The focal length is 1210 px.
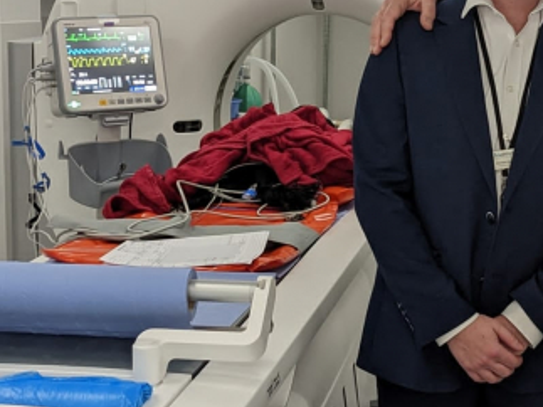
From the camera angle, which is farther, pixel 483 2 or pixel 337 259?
pixel 337 259

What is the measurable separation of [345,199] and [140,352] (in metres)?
1.06

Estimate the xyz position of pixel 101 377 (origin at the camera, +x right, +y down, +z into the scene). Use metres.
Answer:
(-0.22, 0.23, 1.66)

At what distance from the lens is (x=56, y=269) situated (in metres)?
1.73

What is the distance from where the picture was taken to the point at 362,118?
1732 millimetres

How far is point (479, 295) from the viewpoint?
1.71 meters

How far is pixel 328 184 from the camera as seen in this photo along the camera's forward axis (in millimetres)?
2711

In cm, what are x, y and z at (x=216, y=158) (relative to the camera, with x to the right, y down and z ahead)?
(-12, -10, 266)

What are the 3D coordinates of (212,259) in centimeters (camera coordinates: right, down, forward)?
(-10, 9, 208)

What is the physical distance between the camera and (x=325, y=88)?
6.18 metres

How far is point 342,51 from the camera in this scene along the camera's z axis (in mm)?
6108

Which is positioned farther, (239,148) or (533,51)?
(239,148)

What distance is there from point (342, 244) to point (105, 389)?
0.80 meters

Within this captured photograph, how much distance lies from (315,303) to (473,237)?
35 centimetres

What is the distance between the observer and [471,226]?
1.69m

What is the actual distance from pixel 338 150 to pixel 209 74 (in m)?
0.74

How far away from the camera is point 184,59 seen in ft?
10.8

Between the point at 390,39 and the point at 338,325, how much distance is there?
2.56ft

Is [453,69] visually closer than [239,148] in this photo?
Yes

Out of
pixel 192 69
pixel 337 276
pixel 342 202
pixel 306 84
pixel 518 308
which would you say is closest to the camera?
pixel 518 308

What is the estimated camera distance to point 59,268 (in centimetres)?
174

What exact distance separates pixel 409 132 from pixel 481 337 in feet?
1.00

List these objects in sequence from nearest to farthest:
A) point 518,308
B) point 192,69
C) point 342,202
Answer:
1. point 518,308
2. point 342,202
3. point 192,69
